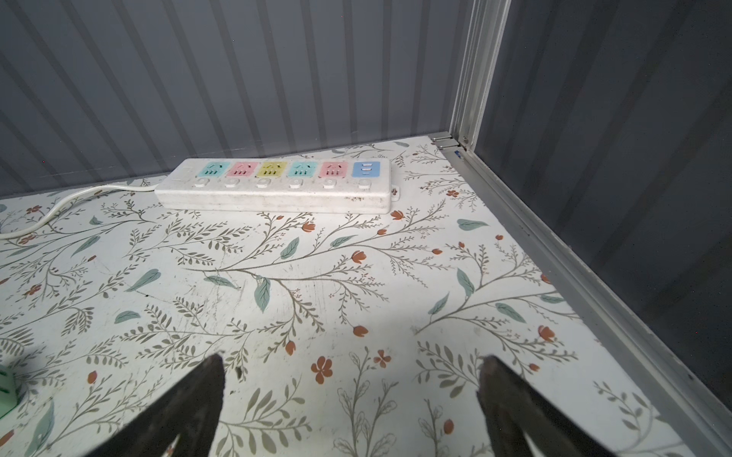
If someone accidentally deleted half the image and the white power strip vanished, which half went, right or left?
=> left
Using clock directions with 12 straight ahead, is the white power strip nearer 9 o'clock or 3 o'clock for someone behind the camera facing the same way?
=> 9 o'clock
